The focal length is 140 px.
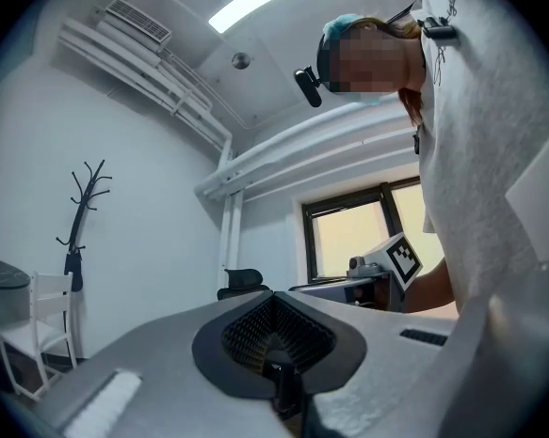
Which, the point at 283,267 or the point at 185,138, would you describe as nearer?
the point at 283,267

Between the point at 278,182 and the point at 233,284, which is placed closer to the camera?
the point at 233,284

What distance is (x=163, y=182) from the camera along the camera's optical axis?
4.297ft

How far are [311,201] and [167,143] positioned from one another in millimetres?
1902

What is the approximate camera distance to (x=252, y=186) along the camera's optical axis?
1738 millimetres

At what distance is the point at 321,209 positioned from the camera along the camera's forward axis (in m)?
1.559

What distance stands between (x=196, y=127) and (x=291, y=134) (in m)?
1.316

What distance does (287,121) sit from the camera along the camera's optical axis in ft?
5.715

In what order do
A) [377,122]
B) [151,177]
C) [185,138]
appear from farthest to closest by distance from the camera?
[185,138]
[151,177]
[377,122]

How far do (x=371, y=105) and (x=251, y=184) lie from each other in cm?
141.4

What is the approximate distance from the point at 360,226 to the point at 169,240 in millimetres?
1968

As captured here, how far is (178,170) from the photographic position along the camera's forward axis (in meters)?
1.494

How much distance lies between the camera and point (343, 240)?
1.397m

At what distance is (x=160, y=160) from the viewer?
129.9cm

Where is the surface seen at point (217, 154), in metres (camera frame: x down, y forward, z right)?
(-1.055, 2.116, -0.930)

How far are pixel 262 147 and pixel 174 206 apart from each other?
113.8 cm

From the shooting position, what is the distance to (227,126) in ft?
6.426

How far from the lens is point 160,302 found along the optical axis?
1012 mm

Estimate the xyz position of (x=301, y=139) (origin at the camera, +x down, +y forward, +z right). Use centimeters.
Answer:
(-65.2, 107.2, 22.4)

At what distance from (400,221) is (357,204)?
1.486 ft

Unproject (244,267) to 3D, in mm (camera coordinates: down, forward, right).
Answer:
(553, 1550, -343)

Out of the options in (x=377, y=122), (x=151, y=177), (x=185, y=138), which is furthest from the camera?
(x=185, y=138)

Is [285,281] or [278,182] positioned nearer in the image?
[285,281]
